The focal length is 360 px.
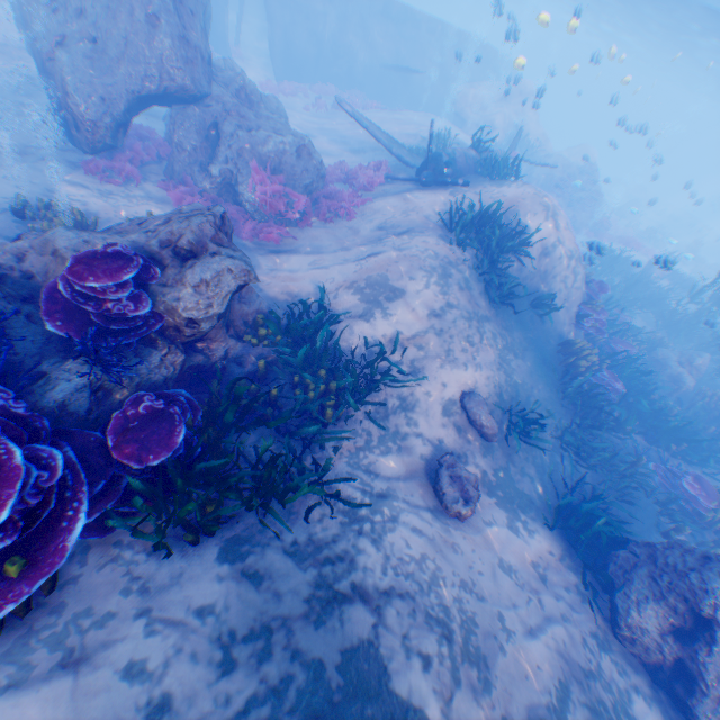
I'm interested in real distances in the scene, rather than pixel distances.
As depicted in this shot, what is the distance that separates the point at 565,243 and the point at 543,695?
11.8 m

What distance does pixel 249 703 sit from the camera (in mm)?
3148

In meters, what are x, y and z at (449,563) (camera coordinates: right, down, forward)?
(1.42, 3.22, 5.71)

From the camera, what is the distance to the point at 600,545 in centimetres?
739

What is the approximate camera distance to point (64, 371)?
4.36 metres

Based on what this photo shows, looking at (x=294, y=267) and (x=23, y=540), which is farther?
(x=294, y=267)

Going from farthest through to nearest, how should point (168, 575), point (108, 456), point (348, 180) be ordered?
point (348, 180), point (108, 456), point (168, 575)

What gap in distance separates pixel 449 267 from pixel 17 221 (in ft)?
33.6

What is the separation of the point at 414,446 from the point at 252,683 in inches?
192

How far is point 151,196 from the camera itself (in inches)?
420

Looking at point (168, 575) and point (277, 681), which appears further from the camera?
point (168, 575)

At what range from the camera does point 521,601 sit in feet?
19.3

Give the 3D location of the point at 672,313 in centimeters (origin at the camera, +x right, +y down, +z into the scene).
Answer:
(1469, -220, 1694)

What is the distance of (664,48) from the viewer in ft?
118

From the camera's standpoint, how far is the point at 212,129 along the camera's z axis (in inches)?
444

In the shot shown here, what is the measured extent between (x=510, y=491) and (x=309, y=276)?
714 centimetres

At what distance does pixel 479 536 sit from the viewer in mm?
6652

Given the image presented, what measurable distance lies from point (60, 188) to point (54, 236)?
5631 mm

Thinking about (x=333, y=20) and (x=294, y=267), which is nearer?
(x=294, y=267)

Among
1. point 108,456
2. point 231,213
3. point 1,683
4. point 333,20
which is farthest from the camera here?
point 333,20

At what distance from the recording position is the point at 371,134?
15211 mm

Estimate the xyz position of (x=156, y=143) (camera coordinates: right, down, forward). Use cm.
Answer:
(-685, -730, 1214)

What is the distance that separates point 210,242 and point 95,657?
17.5ft
